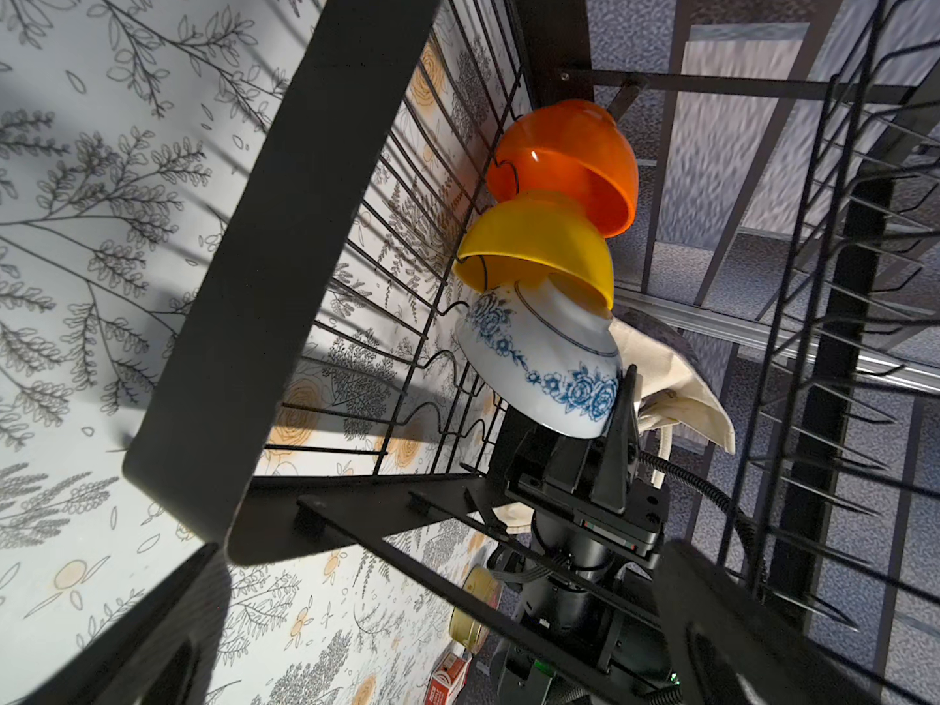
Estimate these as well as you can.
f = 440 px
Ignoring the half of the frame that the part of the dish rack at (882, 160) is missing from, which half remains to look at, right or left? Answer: Right
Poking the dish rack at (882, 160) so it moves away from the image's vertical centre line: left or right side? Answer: Left
